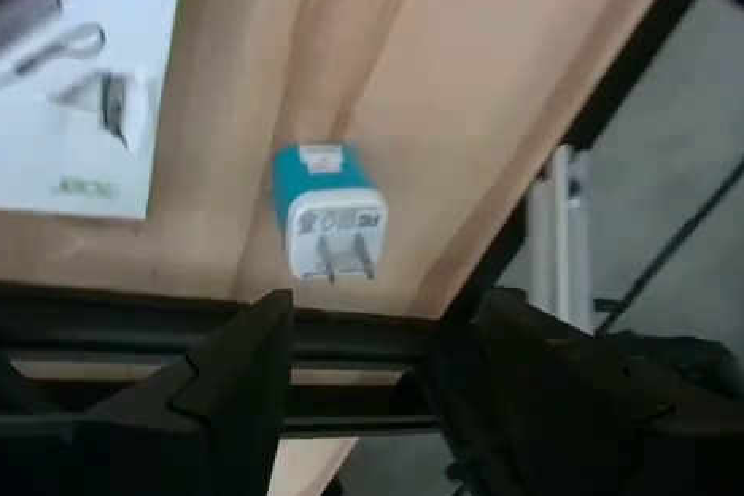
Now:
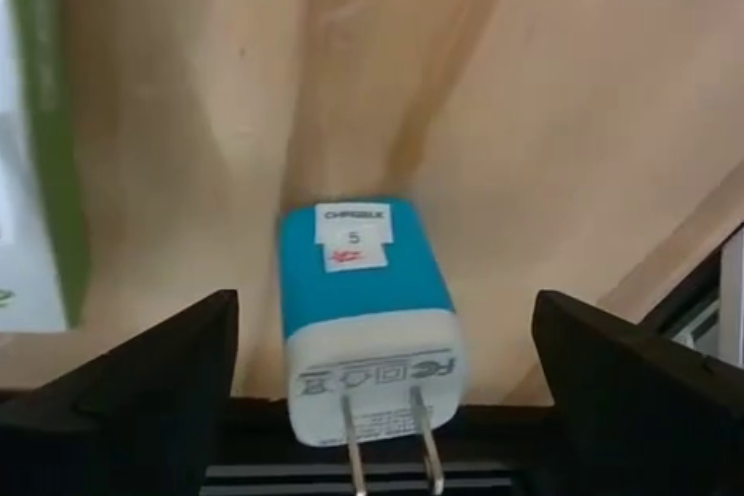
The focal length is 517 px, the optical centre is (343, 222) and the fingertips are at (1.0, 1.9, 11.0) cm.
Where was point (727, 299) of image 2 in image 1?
[530, 227]
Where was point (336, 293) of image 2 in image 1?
[315, 182]
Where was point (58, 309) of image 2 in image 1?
[145, 200]
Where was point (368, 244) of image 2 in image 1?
[330, 162]
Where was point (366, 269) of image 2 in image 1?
[331, 172]
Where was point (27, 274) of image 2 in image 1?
[134, 175]
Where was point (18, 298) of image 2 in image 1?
[122, 192]
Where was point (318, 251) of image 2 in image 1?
[304, 165]
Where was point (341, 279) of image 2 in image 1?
[317, 176]
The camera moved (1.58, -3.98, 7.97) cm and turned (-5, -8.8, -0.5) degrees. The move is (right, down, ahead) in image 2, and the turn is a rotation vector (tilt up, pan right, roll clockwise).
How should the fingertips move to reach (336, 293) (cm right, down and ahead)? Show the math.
Match in image 1: (315, 182)
Lens distortion: small
Without the rotation = (315, 182) rotated by (5, 8.8, 0.5) degrees = (395, 136)
Shift in y = 136 - 293 = -157 px
Pixels from centre = 136 - 222 = -86 px
Depth = (focal length · move down - pixels from centre · move ahead) / shift = (517 · (-3.98) - (-86) · 7.97) / (-157) = (-2057.66 - (-685.42)) / (-157) = -1372.24 / (-157) = 8.7 cm
Right of the camera = (x - centre x) · depth / focal length = (336 - 343) · 8.7 / 517 = -0.1 cm
Down from the camera = (y - centre y) · depth / focal length = (293 - 222) · 8.7 / 517 = 1.2 cm
From the fingertips = (right, down, depth) - fingertips = (-0.1, 1.2, 8.7) - (1.0, 1.9, 11.0) = (-1.1, -0.7, -2.3) cm
Between the fingers? maybe
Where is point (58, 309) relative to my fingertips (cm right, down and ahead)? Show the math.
Match in image 1: (145, 200)
Lens distortion: small
Without the rotation = (145, 200) rotated by (5, 8.8, 0.5) degrees = (231, 155)
Shift in x = 231 - 58 = 173 px
Pixels from centre = 231 - 343 = -112 px
Depth = (focal length · move right - pixels from centre · move ahead) / shift = (517 · 1.58 - (-112) · 7.97) / 173 = (816.86 - (-892.64)) / 173 = 1709.5 / 173 = 9.9 cm
Right of the camera = (x - centre x) · depth / focal length = (58 - 343) · 9.9 / 517 = -5.5 cm
Down from the camera = (y - centre y) · depth / focal length = (309 - 222) · 9.9 / 517 = 1.7 cm
From the fingertips = (right, down, depth) - fingertips = (-5.5, 1.7, 9.9) - (1.0, 1.9, 11.0) = (-6.5, -0.2, -1.1) cm
Between the fingers? no
